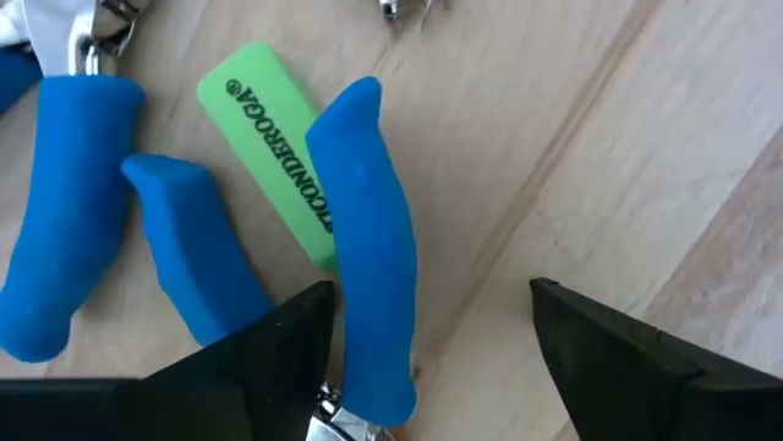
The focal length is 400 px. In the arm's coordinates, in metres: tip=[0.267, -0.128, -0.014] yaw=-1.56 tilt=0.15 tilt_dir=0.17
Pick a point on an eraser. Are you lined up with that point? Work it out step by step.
Eraser: at (262, 112)
Going straight down, the gripper lands at: (431, 293)
Offset right in the picture ≈ -0.040 m
Offset up in the picture ≈ 0.048 m
Picture right, in the arm's axes = (cos(yaw), sin(yaw)) = (cos(-1.56), sin(-1.56)) = (0.011, -1.000)
Picture up, in the arm's axes = (-sin(yaw), cos(yaw)) = (1.000, 0.011)
Move = offset right · picture right + offset up · picture up = -0.040 · (0.011, -1.000) + 0.048 · (1.000, 0.011) = (0.048, 0.041) m
New position = tip + move = (0.267, -0.128) + (0.048, 0.041) = (0.315, -0.087) m
Distance to move = √(0.048² + 0.041²) = 0.063 m
Lined up (within 0.02 m)? 0.063 ≥ 0.02, so no
